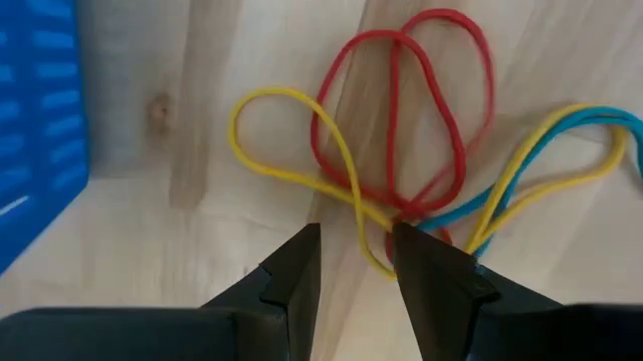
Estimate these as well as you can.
the blue basket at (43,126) alignment move from the tool axis (centimeters): 7.9 left and 4.1 up
the blue basket range from camera (centimeters): 7.9
